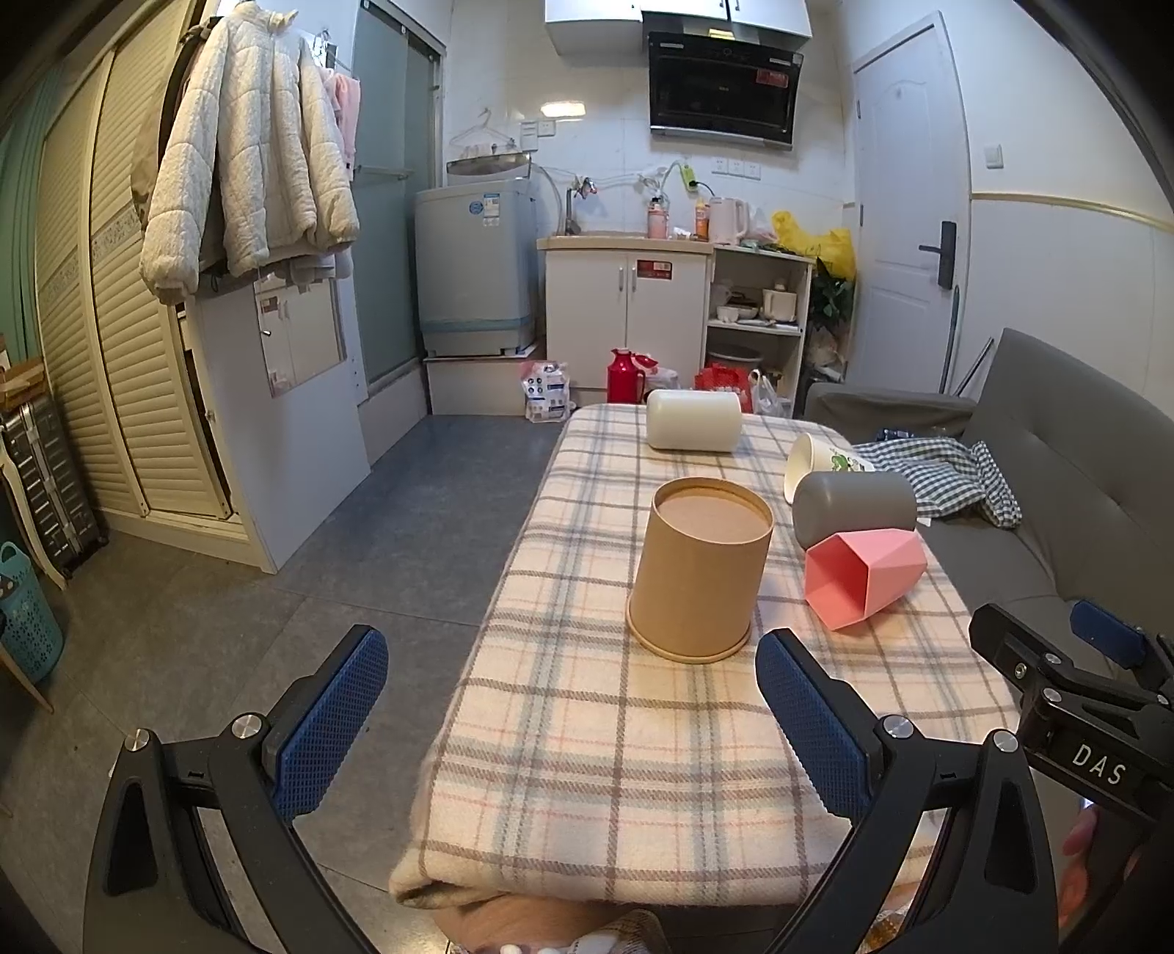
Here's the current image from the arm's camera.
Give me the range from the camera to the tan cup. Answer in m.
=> 0.229
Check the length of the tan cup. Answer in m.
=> 0.118
